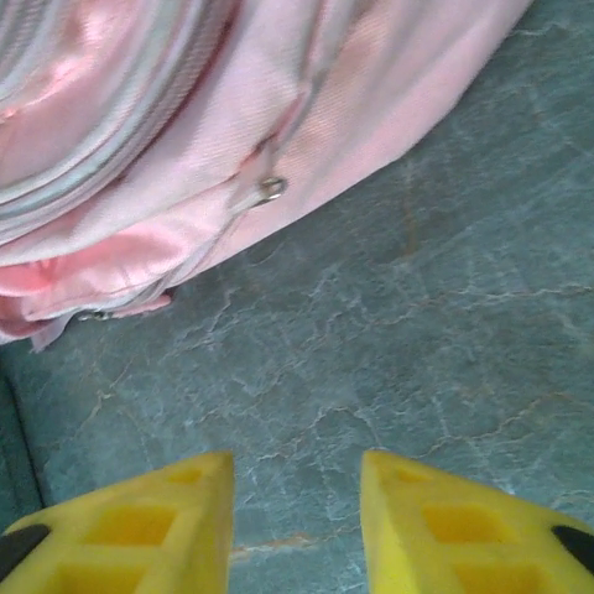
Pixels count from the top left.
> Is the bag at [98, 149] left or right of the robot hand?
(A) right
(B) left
(B)
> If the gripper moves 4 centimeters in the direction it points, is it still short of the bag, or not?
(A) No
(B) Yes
(B)
